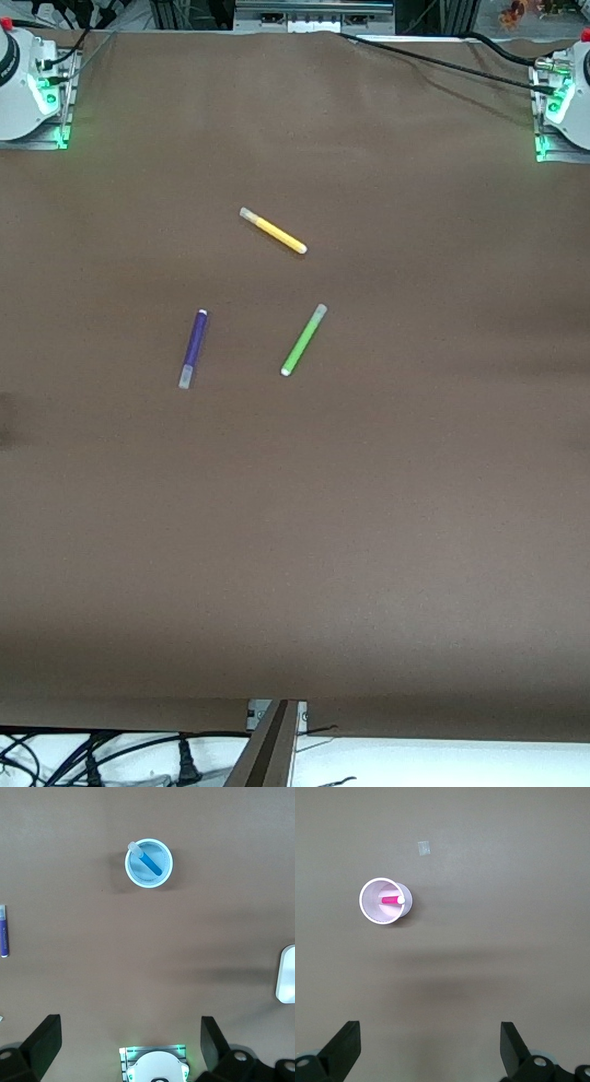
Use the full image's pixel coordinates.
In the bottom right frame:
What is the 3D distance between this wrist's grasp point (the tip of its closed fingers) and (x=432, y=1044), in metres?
0.52

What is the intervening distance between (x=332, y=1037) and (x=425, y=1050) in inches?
10.08

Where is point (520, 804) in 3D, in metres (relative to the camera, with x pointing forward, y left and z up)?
(0.501, -0.166, 0.275)

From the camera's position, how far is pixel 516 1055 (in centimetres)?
11.3

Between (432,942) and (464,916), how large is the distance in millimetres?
100

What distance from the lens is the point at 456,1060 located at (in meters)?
0.64

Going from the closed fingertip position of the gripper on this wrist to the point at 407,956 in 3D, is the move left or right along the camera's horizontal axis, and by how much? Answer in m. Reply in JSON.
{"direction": "left", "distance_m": 0.078}

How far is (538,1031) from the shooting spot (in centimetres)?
60.4

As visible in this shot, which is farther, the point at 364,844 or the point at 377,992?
the point at 377,992

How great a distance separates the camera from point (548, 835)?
51.1cm

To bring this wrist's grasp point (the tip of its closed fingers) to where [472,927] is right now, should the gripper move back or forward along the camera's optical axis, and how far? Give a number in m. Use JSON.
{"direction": "forward", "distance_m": 0.400}

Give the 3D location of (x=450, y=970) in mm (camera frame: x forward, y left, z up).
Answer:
(589, -19, -89)

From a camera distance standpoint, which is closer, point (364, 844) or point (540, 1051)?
point (364, 844)

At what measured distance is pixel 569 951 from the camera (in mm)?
560

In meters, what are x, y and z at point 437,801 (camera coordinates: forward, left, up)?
(0.516, 0.011, 0.287)

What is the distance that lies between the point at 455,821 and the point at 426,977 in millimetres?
368

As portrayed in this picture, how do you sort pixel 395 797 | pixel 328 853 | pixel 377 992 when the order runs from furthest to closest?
pixel 377 992, pixel 328 853, pixel 395 797

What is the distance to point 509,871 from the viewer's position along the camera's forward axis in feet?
1.75

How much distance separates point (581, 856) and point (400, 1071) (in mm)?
711

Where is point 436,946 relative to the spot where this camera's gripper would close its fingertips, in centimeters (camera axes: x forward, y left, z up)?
(41.6, 0.6, 3.5)

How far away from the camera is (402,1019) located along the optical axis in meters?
0.62

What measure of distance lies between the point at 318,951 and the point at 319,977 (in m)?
0.07

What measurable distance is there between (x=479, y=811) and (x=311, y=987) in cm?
59.4

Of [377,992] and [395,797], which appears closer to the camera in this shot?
[395,797]

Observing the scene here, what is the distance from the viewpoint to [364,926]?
1.908 ft

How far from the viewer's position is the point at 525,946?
564mm

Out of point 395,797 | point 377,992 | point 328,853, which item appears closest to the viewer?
point 395,797
